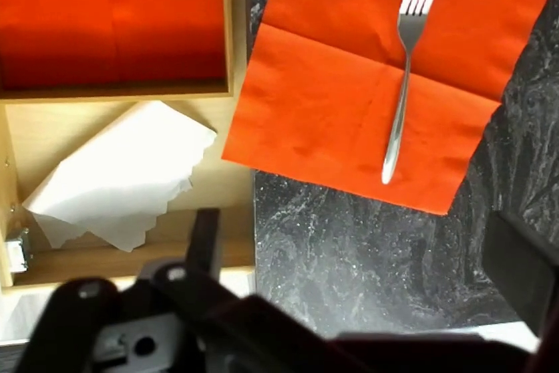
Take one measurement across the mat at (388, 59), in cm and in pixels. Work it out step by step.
Real size ≈ 24.0 cm
Edge pixels: (261, 23), (503, 92)
Size in the image = √((503 - 261)² + (92 - 23)²) = 252 px
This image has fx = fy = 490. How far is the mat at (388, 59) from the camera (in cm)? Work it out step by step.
Depth = focal length · real size / size in the image = 490 · 24.0 / 252 = 46.7 cm
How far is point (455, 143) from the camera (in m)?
0.479
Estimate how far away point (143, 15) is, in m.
0.532
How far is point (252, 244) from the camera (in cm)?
61.6
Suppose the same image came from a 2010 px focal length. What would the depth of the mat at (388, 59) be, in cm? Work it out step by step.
Depth = focal length · real size / size in the image = 2010 · 24.0 / 252 = 191.4 cm
